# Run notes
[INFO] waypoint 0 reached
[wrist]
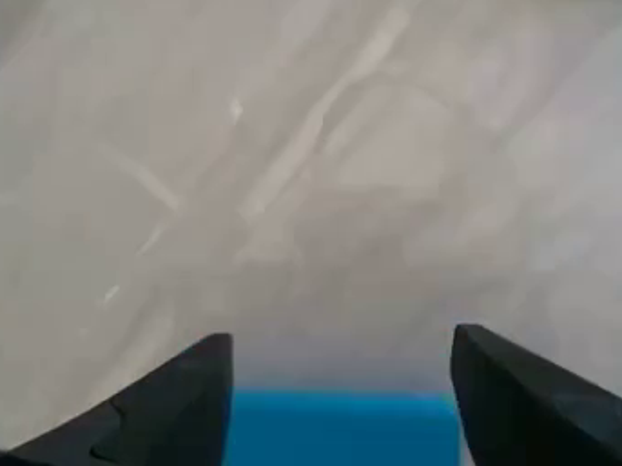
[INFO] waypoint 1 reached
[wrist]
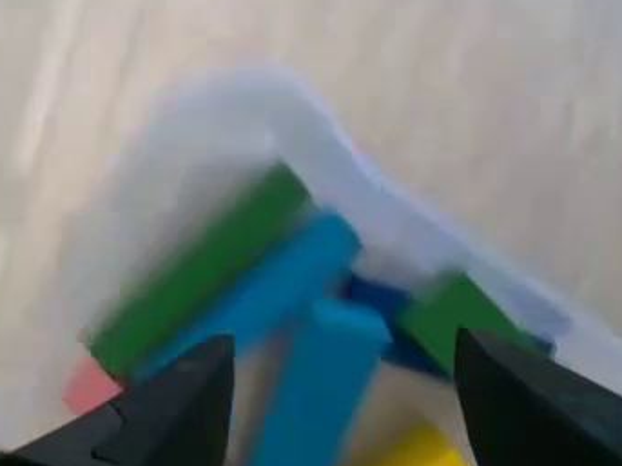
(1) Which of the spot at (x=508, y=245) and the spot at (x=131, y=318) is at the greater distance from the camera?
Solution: the spot at (x=508, y=245)
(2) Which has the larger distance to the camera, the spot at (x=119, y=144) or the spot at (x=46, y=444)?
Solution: the spot at (x=119, y=144)
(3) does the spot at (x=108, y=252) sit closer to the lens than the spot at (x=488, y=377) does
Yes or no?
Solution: no
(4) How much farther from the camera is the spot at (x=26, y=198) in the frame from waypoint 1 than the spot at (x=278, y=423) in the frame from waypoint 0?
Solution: 3.1cm
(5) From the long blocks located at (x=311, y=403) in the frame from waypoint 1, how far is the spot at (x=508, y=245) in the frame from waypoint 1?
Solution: 9.4cm
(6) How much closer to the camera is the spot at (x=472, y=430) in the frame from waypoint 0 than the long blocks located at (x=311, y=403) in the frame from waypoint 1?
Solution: 6.6cm
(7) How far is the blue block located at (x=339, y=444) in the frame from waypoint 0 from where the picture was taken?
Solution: 14.4cm
